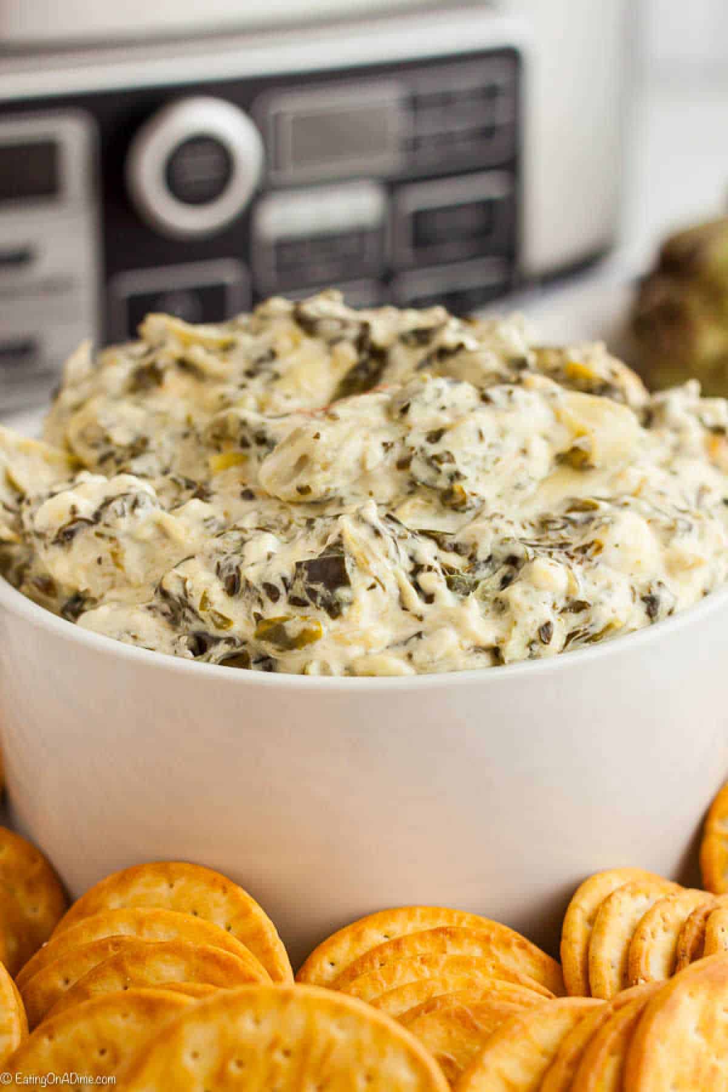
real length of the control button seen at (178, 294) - 4 cm
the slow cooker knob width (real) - 4 cm
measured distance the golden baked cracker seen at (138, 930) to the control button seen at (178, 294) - 29 cm
